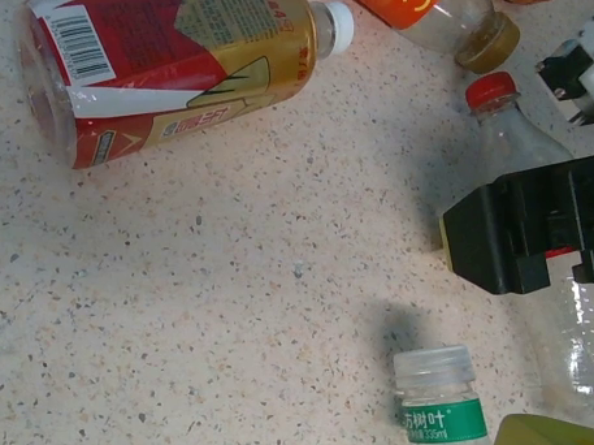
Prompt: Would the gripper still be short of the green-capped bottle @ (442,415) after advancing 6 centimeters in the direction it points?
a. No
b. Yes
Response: b. Yes

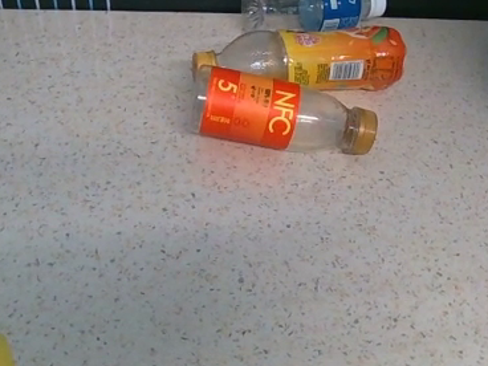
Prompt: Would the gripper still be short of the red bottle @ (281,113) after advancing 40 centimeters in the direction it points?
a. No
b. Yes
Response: a. No

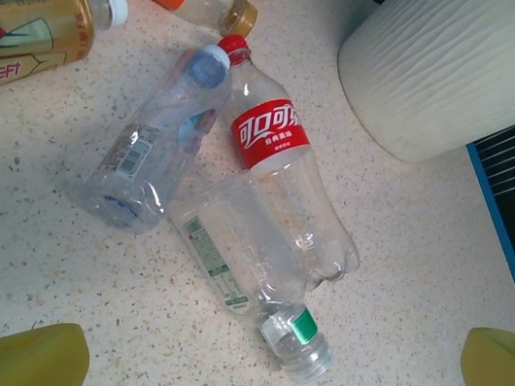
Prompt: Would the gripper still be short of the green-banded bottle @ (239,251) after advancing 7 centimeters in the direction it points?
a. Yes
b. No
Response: a. Yes

